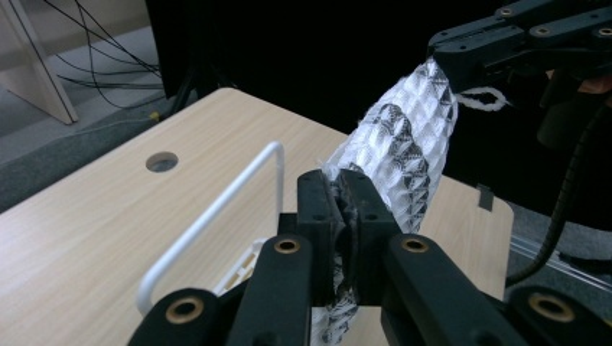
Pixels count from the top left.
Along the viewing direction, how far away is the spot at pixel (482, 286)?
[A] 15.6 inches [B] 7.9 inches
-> A
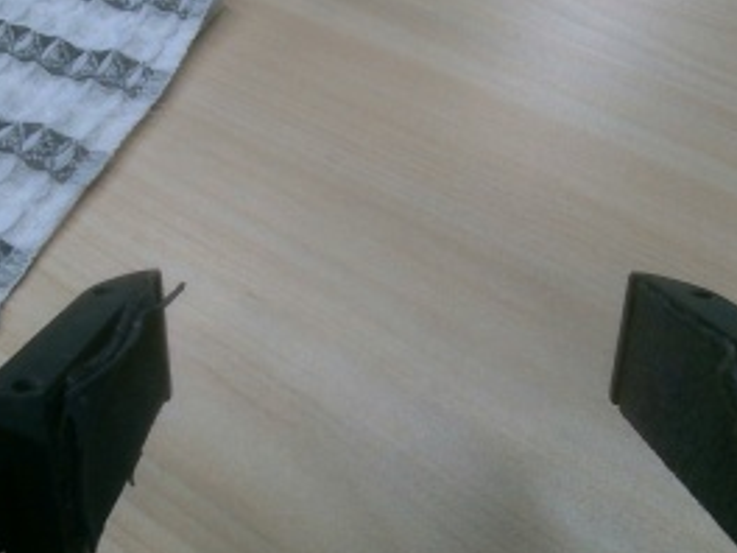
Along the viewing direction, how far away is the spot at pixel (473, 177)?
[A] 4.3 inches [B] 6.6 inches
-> B
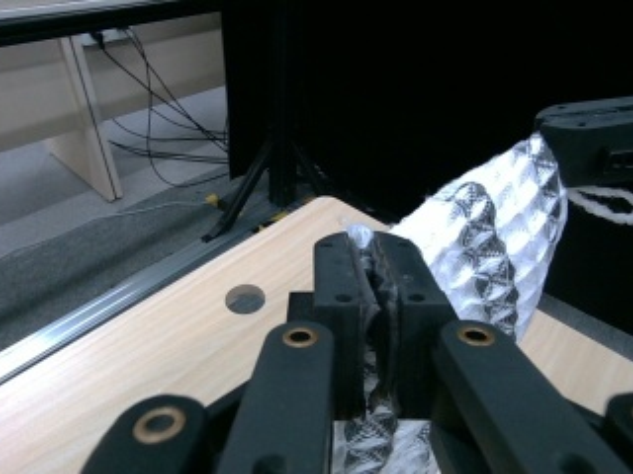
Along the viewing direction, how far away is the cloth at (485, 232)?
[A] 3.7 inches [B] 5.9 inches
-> B
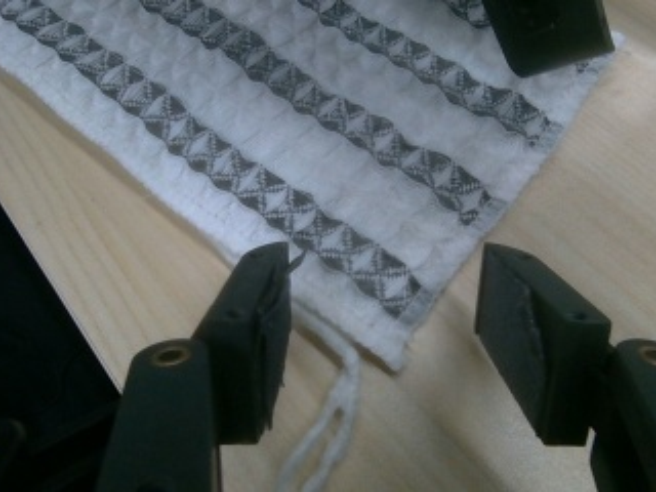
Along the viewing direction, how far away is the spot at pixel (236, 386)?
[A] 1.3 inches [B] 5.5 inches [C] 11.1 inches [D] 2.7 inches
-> D
